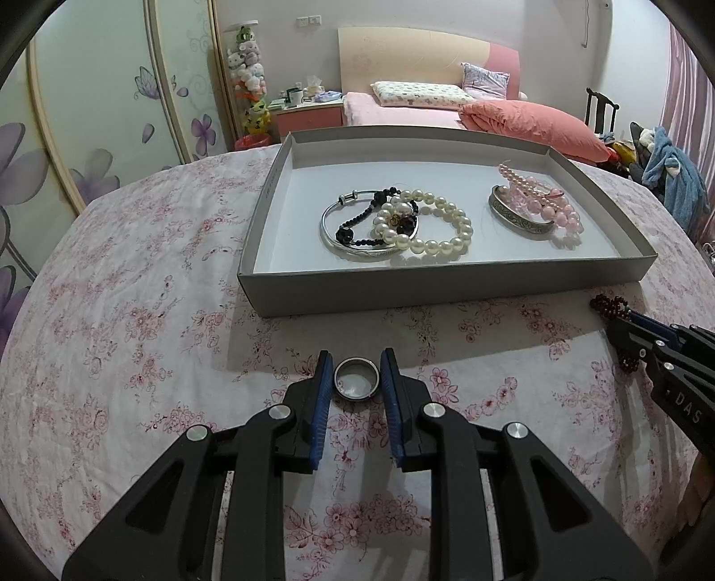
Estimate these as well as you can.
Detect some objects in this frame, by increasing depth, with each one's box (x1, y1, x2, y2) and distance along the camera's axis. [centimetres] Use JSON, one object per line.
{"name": "gray shallow box", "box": [238, 126, 657, 316], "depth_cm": 16.8}
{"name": "black beaded bracelet", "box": [335, 186, 418, 246], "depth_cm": 17.6}
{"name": "white pearl bracelet", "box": [373, 189, 473, 256], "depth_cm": 18.8}
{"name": "pink beaded bracelet", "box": [498, 163, 584, 234], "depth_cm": 19.8}
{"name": "coral pink blanket", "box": [459, 100, 609, 163], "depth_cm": 82.8}
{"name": "white patterned pillow", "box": [371, 81, 475, 110], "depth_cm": 137.3}
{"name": "white patterned pillow", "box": [461, 63, 510, 100], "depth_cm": 148.8}
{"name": "pink nightstand", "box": [271, 99, 343, 141], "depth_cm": 155.0}

